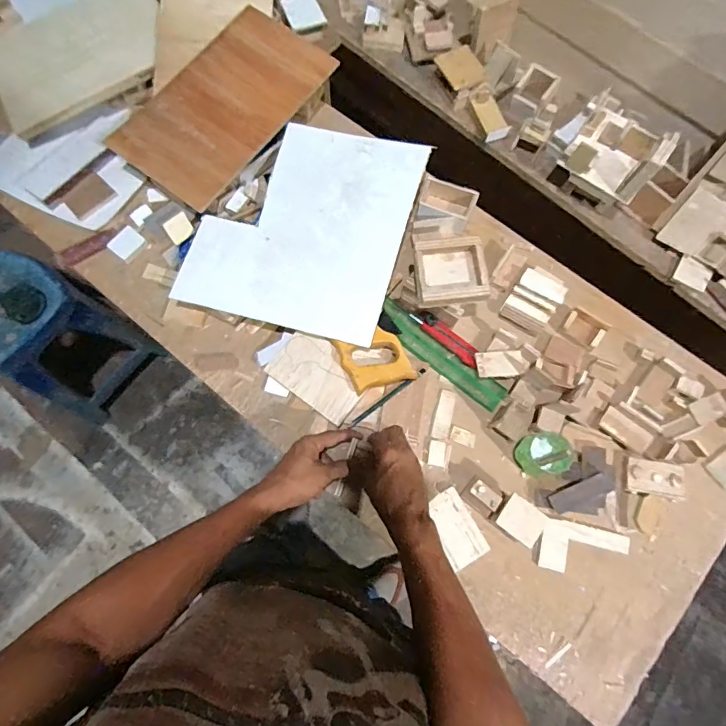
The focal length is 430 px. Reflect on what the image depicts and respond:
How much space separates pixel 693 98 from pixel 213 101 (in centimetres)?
77.5

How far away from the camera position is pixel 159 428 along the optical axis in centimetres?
139.0

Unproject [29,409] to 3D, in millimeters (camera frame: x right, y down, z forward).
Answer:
(-1033, 145, 1348)

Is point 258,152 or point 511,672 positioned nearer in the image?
point 258,152

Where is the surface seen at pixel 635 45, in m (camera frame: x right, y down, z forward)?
(0.445, -0.518, 0.710)

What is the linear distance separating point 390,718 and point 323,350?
0.436 m

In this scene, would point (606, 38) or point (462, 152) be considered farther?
point (462, 152)

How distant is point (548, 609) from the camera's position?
23.61 inches

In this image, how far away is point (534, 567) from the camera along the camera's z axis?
0.609 meters

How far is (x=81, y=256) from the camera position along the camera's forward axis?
70.2 centimetres

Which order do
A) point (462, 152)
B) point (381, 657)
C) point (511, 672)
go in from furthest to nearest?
point (511, 672) > point (462, 152) > point (381, 657)

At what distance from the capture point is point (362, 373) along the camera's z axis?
619mm

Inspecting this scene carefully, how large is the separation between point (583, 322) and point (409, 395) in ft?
0.991

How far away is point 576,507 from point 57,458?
4.806 ft

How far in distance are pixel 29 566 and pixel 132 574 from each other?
124.7 centimetres

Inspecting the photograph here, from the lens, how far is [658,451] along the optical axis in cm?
64.2

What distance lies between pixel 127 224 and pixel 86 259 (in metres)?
0.086

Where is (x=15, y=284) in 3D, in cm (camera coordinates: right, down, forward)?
(-80.4, -18.2, 100.6)

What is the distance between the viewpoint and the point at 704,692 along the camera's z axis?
50.50 inches

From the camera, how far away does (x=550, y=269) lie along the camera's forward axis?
714mm

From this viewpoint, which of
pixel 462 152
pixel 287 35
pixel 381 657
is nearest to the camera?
pixel 381 657

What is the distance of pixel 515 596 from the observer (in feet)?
1.976
